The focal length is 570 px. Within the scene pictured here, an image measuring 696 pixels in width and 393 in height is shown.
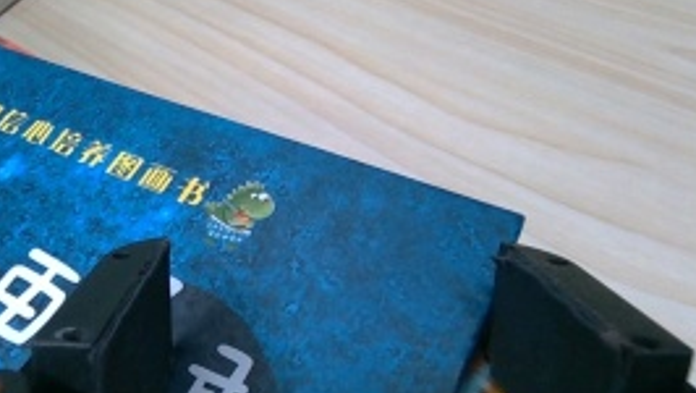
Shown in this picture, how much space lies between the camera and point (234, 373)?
87 millimetres

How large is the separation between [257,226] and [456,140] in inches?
3.64

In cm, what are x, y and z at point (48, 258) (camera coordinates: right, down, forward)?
(-5.6, 1.1, 9.9)

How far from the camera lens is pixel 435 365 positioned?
0.294 feet

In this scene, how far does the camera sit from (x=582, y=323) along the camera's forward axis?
7.3 centimetres

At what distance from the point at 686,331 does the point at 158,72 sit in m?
0.178

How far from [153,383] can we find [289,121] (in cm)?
12.1

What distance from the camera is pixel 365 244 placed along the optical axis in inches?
3.95

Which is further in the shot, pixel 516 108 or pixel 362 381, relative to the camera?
pixel 516 108

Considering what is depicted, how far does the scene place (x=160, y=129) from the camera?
12.3 centimetres

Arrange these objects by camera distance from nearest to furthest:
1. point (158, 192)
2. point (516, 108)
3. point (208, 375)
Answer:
1. point (208, 375)
2. point (158, 192)
3. point (516, 108)

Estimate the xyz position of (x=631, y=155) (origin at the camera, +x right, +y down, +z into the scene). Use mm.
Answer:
(78, -11, 171)

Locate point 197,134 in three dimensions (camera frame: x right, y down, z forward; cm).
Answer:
(-3.2, -1.3, 12.1)

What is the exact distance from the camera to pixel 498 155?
17.3cm

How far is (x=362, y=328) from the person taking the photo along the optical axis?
92 mm

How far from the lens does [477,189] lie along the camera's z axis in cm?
16.7

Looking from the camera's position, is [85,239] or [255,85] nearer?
[85,239]

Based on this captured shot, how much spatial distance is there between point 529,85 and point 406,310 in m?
0.117

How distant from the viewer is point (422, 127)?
181 mm

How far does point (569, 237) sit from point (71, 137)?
127 mm

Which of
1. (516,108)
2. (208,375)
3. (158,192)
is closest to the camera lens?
(208,375)

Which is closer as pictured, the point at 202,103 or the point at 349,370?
the point at 349,370

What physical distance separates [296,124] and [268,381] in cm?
11.1
